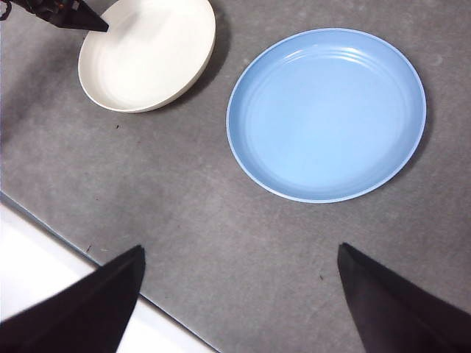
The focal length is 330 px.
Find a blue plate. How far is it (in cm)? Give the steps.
Location: (326, 109)
Edges: (227, 115), (425, 115)
Span in pixels = 425 − 227 = 198 px
True span ≈ 19.9 cm
Depth = focal length × true span ÷ span in pixels = 330 × 19.9 ÷ 198 = 33.2 cm
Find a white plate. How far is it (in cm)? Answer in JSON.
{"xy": [136, 66], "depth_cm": 45.6}
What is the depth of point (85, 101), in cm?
47.1
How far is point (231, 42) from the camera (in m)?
0.435
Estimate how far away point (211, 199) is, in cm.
37.1
